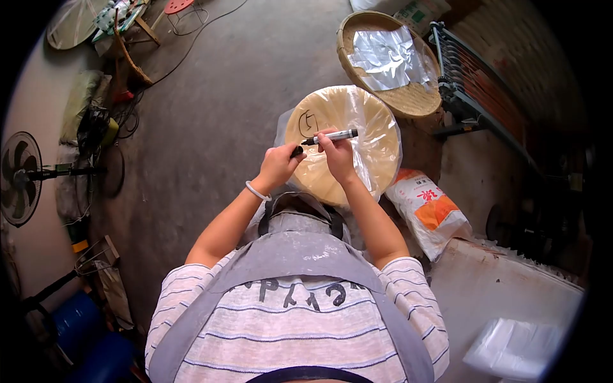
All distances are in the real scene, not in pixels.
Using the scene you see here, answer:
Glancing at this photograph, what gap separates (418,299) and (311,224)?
0.991ft

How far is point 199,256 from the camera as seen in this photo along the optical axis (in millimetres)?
326

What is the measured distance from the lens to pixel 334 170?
0.391 meters

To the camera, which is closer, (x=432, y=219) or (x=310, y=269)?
(x=310, y=269)

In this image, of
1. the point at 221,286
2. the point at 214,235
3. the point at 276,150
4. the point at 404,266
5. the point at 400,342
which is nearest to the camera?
the point at 400,342

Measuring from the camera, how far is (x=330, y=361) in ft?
0.422

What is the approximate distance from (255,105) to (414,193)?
1.197m

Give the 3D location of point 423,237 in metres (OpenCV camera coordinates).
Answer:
(0.706, 0.252, 0.937)

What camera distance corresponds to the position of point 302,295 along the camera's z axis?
200 millimetres

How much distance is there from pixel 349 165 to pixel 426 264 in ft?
3.578

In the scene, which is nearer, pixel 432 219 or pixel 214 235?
pixel 214 235

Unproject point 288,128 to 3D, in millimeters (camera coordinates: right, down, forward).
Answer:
(-31, -188, 553)

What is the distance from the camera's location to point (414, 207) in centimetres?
102.6

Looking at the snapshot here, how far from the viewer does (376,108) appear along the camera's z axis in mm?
541

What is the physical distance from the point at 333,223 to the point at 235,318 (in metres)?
0.360

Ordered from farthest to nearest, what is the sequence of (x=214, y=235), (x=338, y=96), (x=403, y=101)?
(x=403, y=101), (x=338, y=96), (x=214, y=235)

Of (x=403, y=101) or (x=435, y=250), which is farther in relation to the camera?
(x=403, y=101)

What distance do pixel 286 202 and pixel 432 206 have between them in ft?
2.722

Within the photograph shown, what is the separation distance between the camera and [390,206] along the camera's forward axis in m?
1.458

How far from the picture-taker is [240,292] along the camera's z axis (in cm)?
20.1

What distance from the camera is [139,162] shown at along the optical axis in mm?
1223

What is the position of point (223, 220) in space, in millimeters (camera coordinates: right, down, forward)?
(-151, 55, 369)

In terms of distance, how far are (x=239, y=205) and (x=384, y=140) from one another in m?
0.477
